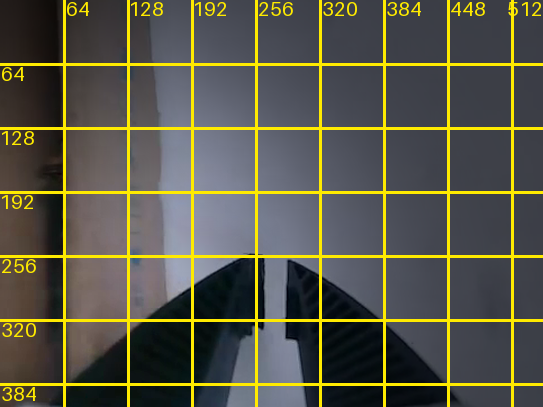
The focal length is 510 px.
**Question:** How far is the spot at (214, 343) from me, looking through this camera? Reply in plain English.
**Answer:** Estimated at 103 millimetres.

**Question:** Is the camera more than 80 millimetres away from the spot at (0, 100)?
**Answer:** Yes.

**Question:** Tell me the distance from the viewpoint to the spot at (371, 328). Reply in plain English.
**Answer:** Approximately 107 millimetres.

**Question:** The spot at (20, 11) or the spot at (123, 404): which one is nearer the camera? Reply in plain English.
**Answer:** The spot at (123, 404) is in front.

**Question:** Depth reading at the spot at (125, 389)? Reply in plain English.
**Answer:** About 91 millimetres from the camera.

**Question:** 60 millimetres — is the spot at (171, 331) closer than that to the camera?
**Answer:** No.

